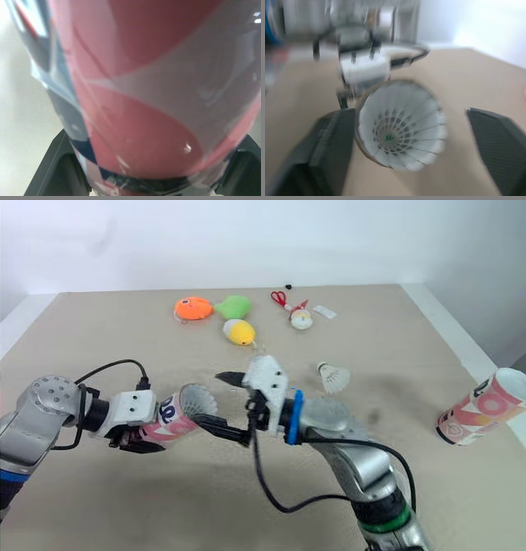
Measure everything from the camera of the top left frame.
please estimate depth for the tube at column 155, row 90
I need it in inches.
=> 1.7 in or so.
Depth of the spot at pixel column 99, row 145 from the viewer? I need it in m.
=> 0.060 m, roughly.
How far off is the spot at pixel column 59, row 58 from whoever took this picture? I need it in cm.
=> 5.9 cm from the camera.
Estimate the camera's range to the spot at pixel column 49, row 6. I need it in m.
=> Somewhere near 0.076 m.
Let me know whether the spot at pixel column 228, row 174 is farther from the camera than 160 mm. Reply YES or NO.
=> NO
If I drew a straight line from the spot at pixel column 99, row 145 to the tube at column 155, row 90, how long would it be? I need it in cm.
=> 3.2 cm
